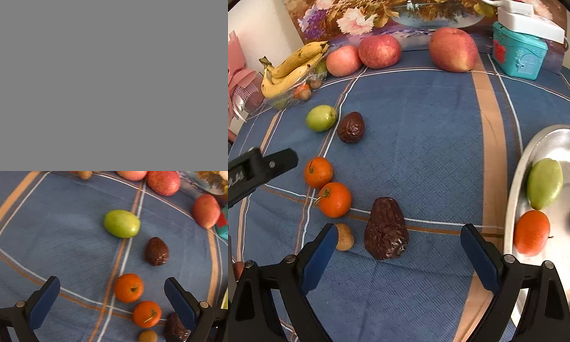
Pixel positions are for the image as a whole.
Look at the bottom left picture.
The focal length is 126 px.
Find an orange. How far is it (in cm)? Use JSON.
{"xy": [129, 287], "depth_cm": 13.2}
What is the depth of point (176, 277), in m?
0.174
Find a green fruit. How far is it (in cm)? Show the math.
Location: (122, 223)
Opposite edges: (103, 220), (140, 227)
Size in pixels = sqrt((140 - 103)^2 + (227 - 220)^2) = 38 px
Real size ≈ 5.1 cm
Depth = focal length * real size / size in pixels = 126 * 5.1 / 38 = 16.9 cm
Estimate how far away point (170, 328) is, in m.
0.126
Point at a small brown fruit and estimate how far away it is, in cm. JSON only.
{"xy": [147, 338], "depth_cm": 11.5}
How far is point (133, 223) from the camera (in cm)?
16.5
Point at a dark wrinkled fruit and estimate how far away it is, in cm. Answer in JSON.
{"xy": [175, 329], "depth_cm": 12.1}
